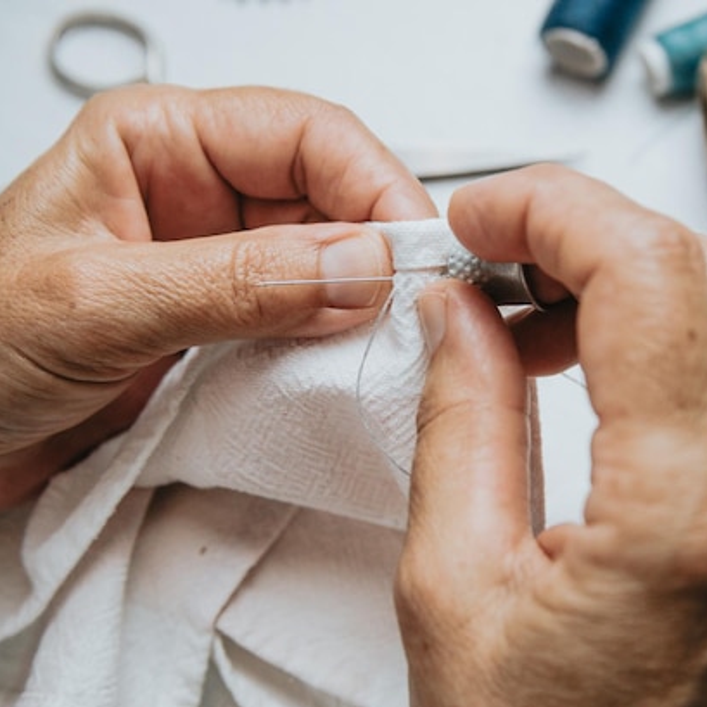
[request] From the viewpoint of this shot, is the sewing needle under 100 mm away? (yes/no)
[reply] no
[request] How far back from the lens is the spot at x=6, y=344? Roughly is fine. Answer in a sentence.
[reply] From the lens, the spot at x=6, y=344 is about 267 mm away.
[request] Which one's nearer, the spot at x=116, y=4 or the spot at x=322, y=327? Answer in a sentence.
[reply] Of the spot at x=116, y=4 and the spot at x=322, y=327, the shallower in depth is the spot at x=322, y=327.
